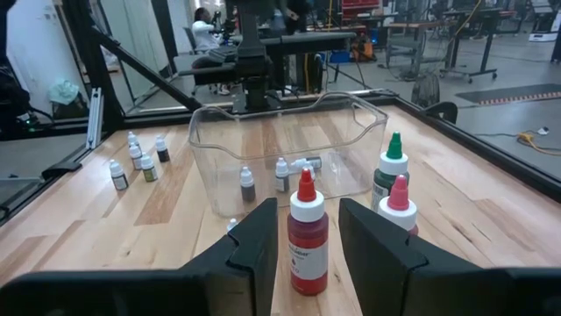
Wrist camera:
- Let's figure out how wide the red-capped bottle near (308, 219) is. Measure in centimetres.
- About 3.2 centimetres, judging by the image.
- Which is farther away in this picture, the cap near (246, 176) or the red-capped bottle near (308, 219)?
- The cap is more distant.
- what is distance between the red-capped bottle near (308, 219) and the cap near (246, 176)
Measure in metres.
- It's about 0.119 metres.
